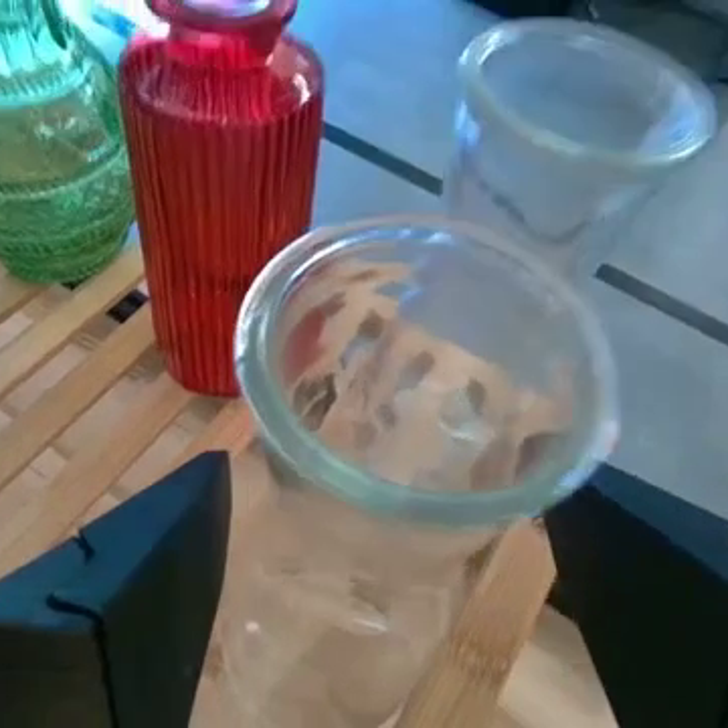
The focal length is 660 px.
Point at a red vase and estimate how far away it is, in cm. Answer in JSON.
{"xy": [221, 79], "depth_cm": 14.9}
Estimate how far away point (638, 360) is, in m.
1.632
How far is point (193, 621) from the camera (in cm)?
8.3
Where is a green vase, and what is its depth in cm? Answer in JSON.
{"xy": [15, 83], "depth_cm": 19.4}
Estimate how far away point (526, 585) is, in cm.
21.1
